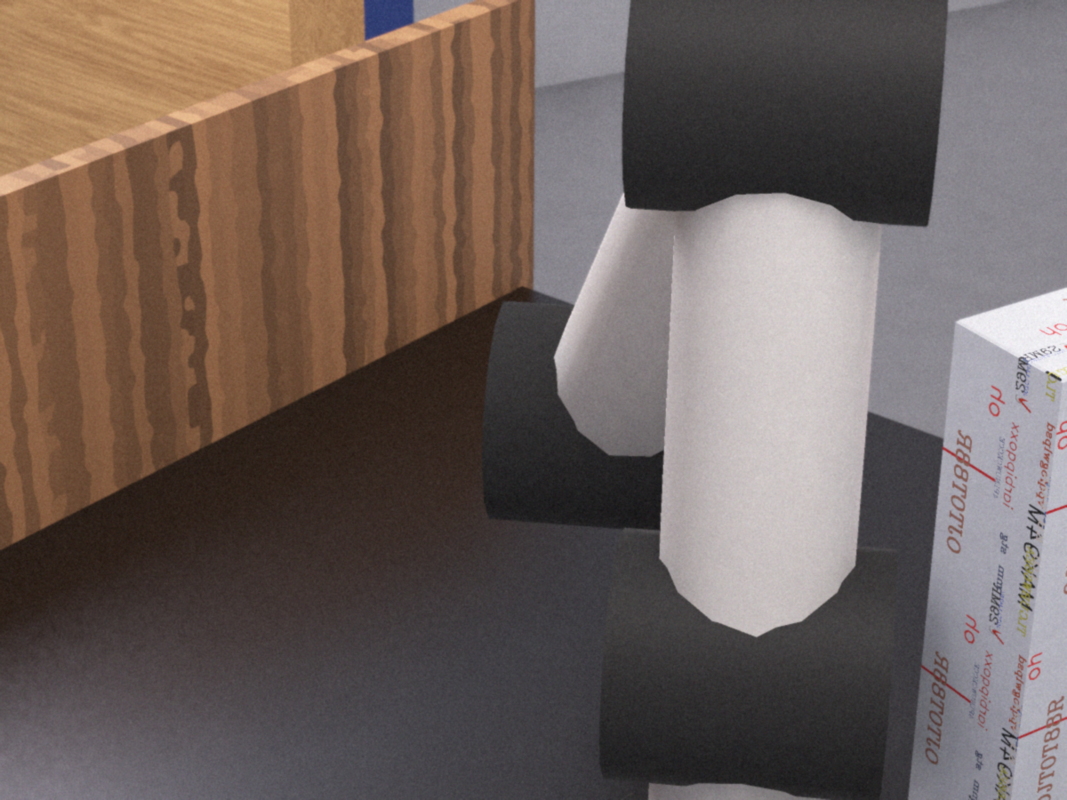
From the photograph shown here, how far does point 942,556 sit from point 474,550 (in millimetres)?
420

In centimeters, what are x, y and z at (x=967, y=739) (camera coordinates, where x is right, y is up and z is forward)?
(17.0, -13.3, 93.4)

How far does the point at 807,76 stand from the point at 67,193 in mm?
543

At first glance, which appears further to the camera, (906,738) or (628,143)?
(906,738)

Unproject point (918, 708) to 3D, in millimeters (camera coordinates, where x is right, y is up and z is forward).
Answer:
(155, -124, 957)

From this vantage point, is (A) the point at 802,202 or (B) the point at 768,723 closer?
(A) the point at 802,202

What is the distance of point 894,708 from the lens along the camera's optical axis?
1.167m

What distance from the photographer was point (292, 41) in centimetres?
215.5

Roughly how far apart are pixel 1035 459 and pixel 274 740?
438mm

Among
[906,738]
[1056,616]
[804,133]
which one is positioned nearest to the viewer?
[804,133]

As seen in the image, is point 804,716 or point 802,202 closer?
point 802,202

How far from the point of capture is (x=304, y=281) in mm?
1418

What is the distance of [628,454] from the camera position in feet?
3.429

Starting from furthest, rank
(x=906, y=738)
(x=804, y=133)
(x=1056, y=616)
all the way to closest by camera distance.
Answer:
(x=906, y=738), (x=1056, y=616), (x=804, y=133)

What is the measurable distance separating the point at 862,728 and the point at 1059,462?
0.438 ft

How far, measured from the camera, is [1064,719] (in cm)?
91.8

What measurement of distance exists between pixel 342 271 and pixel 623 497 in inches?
17.02

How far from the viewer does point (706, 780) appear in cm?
94.2

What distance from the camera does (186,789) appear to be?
3.628 feet

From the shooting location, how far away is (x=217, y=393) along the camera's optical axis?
1.388 meters

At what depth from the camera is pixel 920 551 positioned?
129.6 cm

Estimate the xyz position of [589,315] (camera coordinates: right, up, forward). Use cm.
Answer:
(2.3, 3.6, 99.8)
